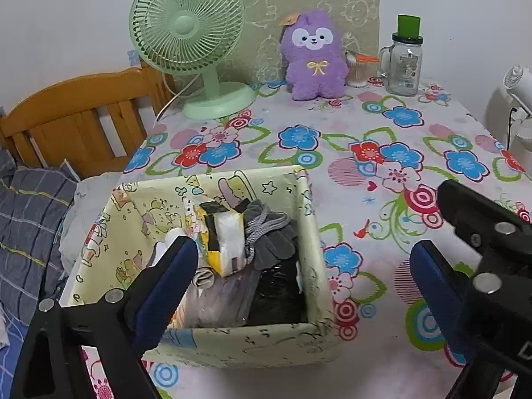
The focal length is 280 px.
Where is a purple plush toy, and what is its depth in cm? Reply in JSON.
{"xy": [310, 44], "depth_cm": 56.6}
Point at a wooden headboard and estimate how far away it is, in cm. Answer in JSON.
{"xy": [75, 141], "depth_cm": 70.6}
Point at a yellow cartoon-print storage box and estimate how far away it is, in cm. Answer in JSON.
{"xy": [139, 214], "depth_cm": 25.6}
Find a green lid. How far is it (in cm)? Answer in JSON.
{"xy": [409, 24], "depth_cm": 51.4}
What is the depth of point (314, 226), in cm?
19.8
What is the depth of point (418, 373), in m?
0.17
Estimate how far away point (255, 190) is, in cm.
25.7
